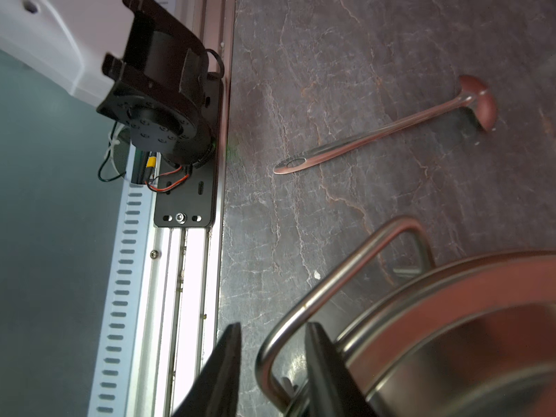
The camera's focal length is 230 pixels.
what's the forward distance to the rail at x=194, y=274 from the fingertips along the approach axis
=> 146 mm
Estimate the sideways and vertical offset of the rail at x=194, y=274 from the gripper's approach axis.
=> Left: 90 mm and down: 101 mm
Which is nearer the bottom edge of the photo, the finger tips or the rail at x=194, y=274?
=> The finger tips
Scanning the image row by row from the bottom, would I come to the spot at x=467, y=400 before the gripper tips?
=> Yes
